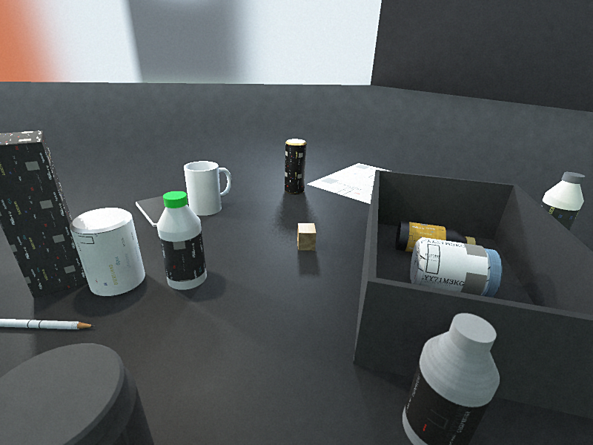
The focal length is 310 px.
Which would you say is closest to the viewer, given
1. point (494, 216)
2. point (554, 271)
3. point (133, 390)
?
point (133, 390)

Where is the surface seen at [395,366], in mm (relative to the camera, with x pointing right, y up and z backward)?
(110, -160, -347)

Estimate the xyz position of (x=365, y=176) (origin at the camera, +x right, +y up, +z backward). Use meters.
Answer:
(0.213, 0.142, -0.968)

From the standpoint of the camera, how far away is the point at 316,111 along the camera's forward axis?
2.232 m

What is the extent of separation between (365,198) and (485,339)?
602 mm

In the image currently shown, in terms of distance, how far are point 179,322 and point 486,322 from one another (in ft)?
1.143

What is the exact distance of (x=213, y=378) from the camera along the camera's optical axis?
0.339 meters

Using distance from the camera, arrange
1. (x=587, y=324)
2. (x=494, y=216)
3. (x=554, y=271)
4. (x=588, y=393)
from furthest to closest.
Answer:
(x=494, y=216), (x=554, y=271), (x=588, y=393), (x=587, y=324)

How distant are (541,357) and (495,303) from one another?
76 millimetres

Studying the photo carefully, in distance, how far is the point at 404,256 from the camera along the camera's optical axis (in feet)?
1.856

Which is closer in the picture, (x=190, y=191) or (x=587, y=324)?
(x=587, y=324)

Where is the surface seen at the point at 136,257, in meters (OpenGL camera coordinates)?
(-0.233, -0.051, -0.452)

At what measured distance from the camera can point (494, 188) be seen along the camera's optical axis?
0.590 m

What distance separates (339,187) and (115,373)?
75.8 cm

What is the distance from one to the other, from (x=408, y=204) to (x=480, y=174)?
1.826ft

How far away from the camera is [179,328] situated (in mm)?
399

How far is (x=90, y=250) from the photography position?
406 millimetres

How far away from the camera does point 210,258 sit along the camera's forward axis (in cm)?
54.2

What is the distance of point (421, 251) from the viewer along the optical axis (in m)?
0.450

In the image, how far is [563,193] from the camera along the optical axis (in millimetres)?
569

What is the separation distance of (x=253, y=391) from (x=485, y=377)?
0.218 m

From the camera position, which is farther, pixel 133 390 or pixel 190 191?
pixel 190 191
